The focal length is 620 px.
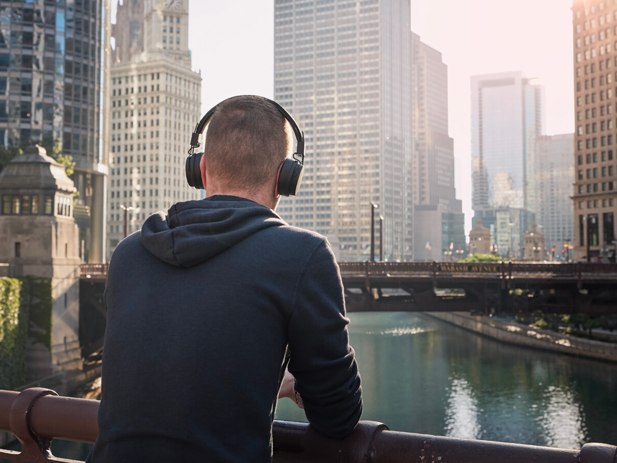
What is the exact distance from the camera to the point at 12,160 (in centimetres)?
3593

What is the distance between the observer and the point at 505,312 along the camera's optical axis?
34.2 m

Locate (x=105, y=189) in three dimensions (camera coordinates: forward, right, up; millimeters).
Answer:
(68612, -22175, 4585)

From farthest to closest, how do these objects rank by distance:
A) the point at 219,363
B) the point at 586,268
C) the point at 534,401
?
1. the point at 534,401
2. the point at 586,268
3. the point at 219,363

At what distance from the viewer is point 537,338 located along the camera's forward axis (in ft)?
205

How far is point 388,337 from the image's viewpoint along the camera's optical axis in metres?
75.8

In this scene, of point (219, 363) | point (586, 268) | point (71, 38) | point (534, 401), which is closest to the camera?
point (219, 363)

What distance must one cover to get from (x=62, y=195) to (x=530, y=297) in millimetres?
27769

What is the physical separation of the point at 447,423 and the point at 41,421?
33.8m

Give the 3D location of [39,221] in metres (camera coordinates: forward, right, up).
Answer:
(35.33, -15.07, 0.56)

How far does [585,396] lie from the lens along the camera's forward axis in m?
39.7

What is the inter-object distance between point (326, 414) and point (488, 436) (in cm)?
3243

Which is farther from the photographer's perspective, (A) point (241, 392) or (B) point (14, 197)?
(B) point (14, 197)

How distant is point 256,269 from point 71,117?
66.5m

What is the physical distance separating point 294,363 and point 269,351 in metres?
0.17

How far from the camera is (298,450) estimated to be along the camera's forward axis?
2493 millimetres

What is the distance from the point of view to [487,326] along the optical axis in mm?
75738

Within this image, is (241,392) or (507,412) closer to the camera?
(241,392)

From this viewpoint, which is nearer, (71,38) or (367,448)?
(367,448)

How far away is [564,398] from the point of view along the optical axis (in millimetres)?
39203

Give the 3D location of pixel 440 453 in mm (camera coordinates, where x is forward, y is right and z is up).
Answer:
(2294, 493, -830)

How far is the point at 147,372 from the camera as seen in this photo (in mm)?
2099

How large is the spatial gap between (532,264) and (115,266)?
33.3 m
